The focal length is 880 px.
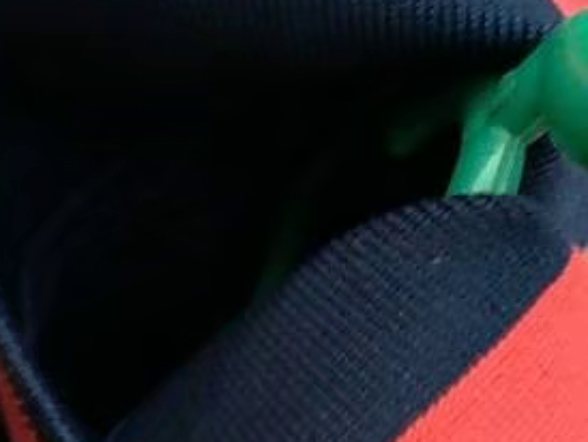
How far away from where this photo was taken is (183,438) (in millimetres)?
67

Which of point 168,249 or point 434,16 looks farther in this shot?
point 168,249

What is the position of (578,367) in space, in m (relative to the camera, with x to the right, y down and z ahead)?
(0.023, 0.012, 0.072)

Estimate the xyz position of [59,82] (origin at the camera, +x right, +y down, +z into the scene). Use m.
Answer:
(-0.022, -0.013, 0.082)

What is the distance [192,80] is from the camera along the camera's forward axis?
8.2 cm

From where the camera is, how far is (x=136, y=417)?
2.81 inches

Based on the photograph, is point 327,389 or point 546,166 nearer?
point 327,389

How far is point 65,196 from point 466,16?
4.4cm

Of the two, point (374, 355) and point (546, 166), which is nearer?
point (374, 355)

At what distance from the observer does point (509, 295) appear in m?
0.073

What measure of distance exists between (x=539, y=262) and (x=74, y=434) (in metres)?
0.041

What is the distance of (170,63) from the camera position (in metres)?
0.080

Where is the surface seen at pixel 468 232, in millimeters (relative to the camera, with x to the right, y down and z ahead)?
(14, 1, 73)

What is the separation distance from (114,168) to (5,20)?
0.84 inches

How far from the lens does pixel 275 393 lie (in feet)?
0.222

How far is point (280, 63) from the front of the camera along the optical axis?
0.258 ft

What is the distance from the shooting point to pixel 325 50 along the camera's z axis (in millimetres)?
77

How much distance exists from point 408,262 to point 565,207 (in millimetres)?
31

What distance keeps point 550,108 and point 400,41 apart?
0.045ft

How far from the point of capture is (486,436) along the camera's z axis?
67mm
